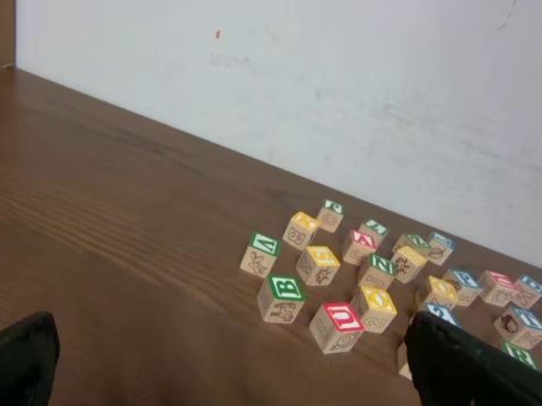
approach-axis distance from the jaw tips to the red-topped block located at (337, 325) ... 16 cm
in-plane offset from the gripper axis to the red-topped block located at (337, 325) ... right by 9 cm, down by 15 cm
